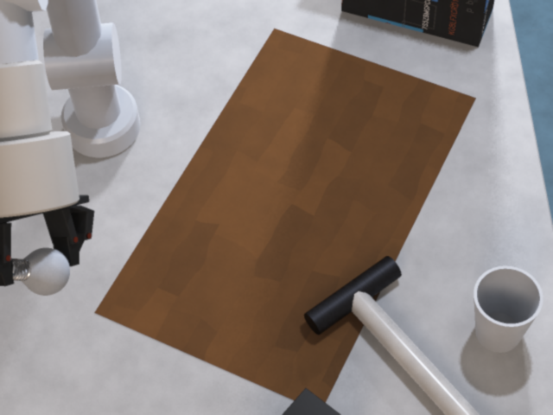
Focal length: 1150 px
please estimate depth for the bulb @ (42, 271)
Along the camera's viewing axis, the bulb @ (42, 271) is 0.882 m out.
Give an estimate of the distance between the hammer @ (387, 332) and the point at (271, 385).
The vector from the hammer @ (387, 332) to the point at (271, 385) has a length of 0.129 m.
Along the viewing direction, how far away is the point at (271, 385)?
From where the picture was taken, the point at (271, 385) is about 1.168 m away.
For this image, determine the depth of the cup @ (505, 305).
The camera is separated from the cup @ (505, 305) by 1.186 m.
Is it the point at (530, 31) or the point at (39, 217) that's farther from the camera?
Seen from the camera, of the point at (530, 31) and the point at (39, 217) the further one is the point at (530, 31).
How far is the bulb @ (42, 271) to the cup @ (505, 305)?
Measured in 3D, the distance from the bulb @ (42, 271) to the cup @ (505, 305) is 0.517 m.
